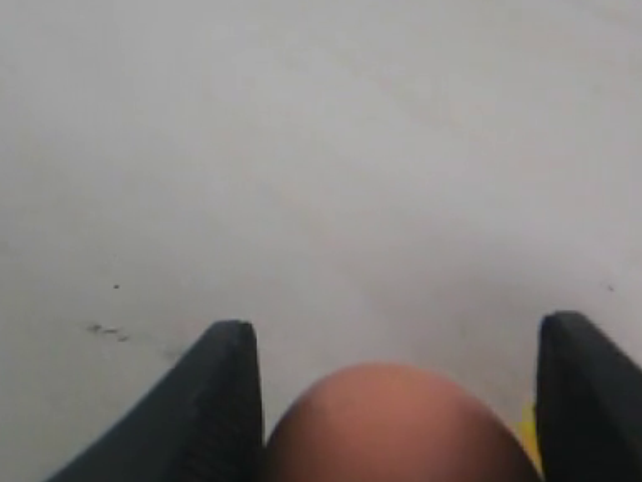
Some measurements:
Looking at the point at (536,42) and the point at (601,247), the one further back is the point at (536,42).
Of the point at (32,67) and the point at (637,160), the lower depth value goes to the point at (637,160).
The point at (127,185) appears at a camera distance of 30.7cm.
The point at (244,92) lies at roughly 34.4cm from the camera.
Measured from the camera, the point at (529,162) is 28.9cm away.
